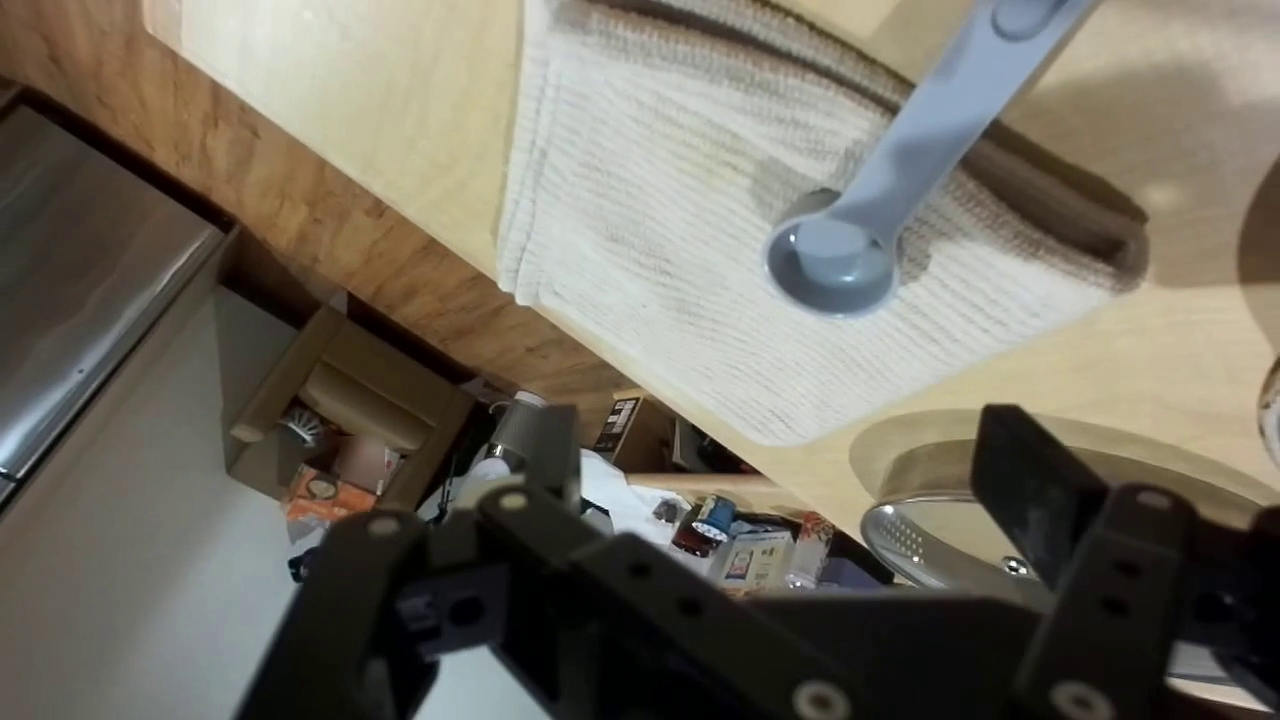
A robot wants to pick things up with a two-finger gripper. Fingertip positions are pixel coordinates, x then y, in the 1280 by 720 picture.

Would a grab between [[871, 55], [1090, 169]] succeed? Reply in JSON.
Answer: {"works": false, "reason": "slips"}

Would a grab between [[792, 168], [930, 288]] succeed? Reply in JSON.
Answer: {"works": true}

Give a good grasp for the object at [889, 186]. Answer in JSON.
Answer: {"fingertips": [[775, 180], [936, 278]]}

